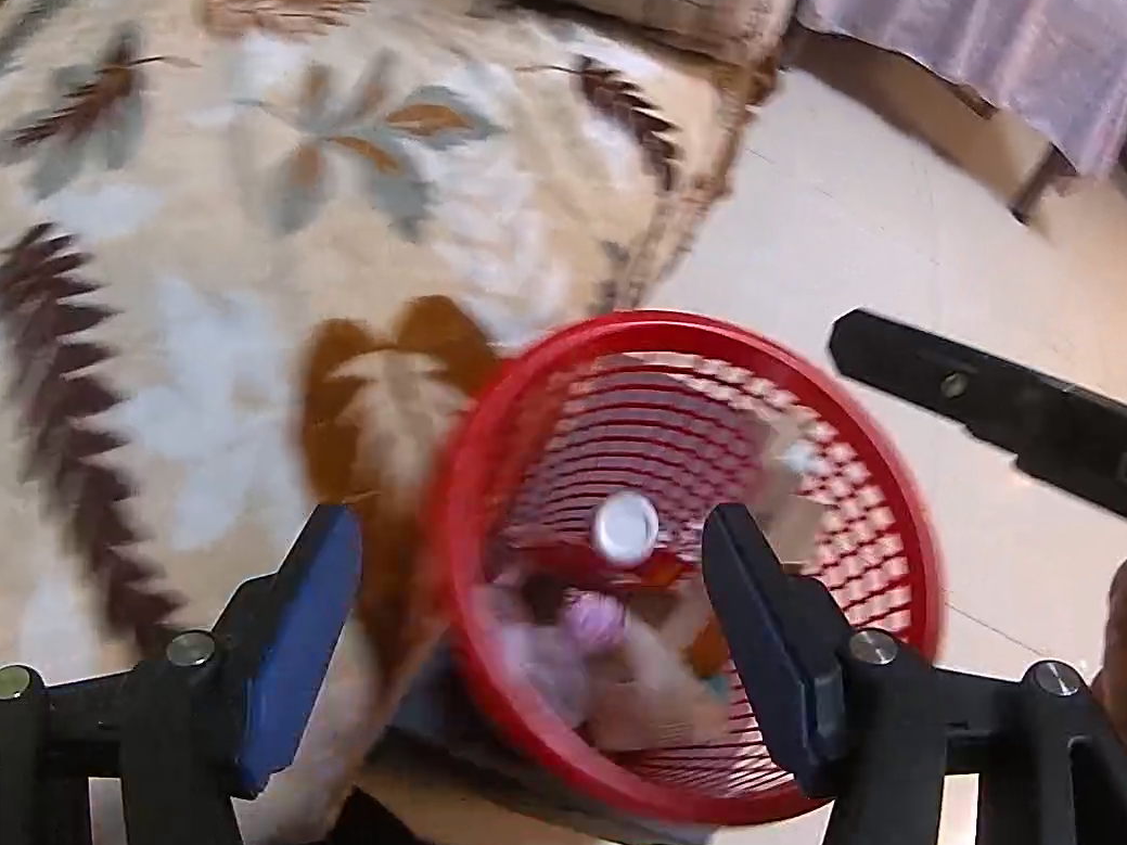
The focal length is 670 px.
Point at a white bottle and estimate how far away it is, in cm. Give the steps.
Location: (627, 528)
Edges: (625, 490), (625, 566)
Size in pixels = 566 - 490 = 76 px
Real size ≈ 3.4 cm
Depth = focal length * real size / size in pixels = 670 * 3.4 / 76 = 30.0 cm
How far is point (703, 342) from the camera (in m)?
0.29
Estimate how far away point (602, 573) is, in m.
0.29
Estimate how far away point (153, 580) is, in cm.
17.5
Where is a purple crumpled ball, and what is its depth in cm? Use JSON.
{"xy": [592, 624], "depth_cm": 28.6}
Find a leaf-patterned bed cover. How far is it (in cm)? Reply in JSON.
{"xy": [158, 228], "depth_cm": 26.2}
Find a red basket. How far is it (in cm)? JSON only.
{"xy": [901, 488], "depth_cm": 26.0}
